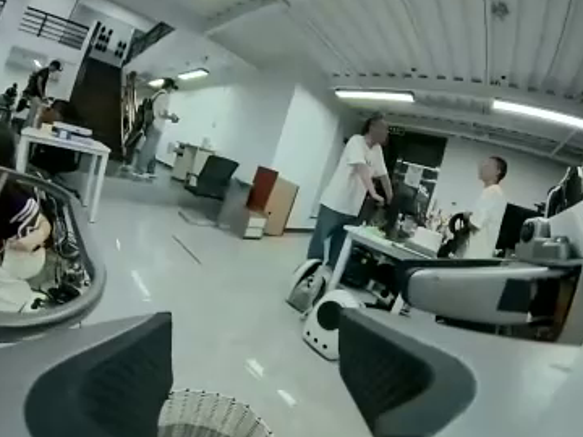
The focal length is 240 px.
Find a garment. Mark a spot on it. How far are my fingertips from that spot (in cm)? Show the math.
Where the fingertips would meet: at (277, 306), depth ≈ 11.0 cm
Garment: at (345, 191), depth ≈ 223.5 cm
Forward = object depth - fingertip depth = 223.5 - 11.0 = 212.5 cm
Right of the fingertips ≈ 79.4 cm
Down from the fingertips ≈ -7.5 cm
Distance = √(forward² + right² + down²) = √(212.5² + 79.4² + (-7.5)²) = 227.0 cm
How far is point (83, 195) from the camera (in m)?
2.693
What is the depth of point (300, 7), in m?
2.407
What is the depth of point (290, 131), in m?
3.786
